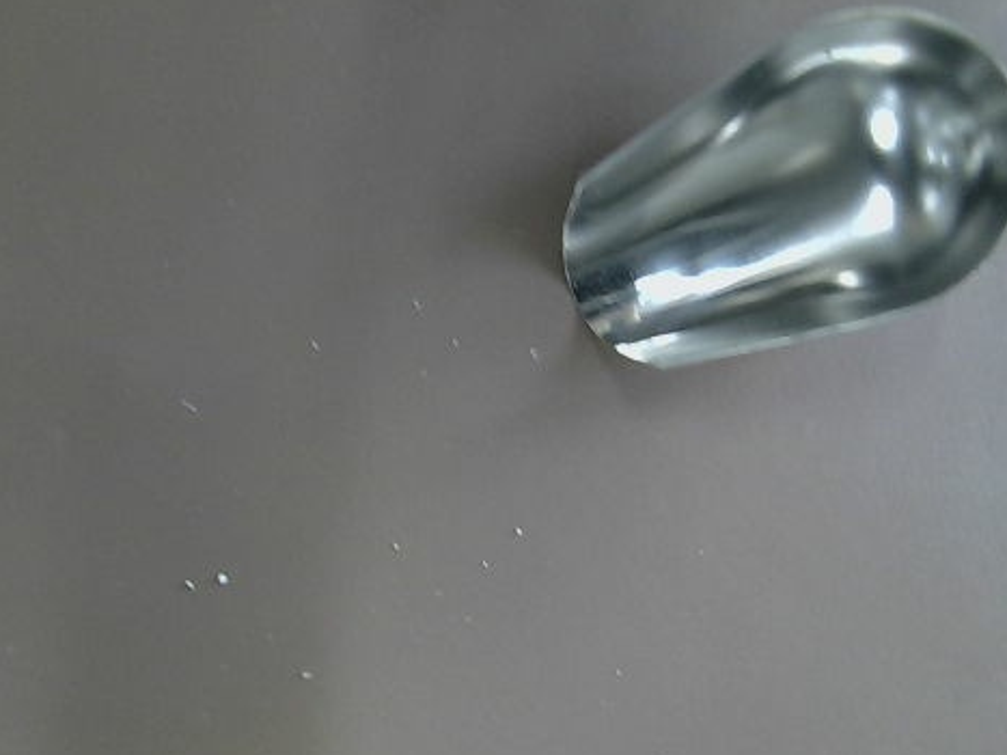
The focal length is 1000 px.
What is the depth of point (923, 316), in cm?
36.2
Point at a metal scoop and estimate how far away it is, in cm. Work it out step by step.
Location: (798, 186)
Opposite edges: (817, 22), (974, 270)
Apparent size = sqrt((974 - 817)^2 + (270 - 22)^2) = 294 px
Physical size ≈ 9.4 cm
Distance = focal length * physical size / apparent size = 1000 * 9.4 / 294 = 32.0 cm
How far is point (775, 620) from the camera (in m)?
0.361
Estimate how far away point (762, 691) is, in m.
0.361
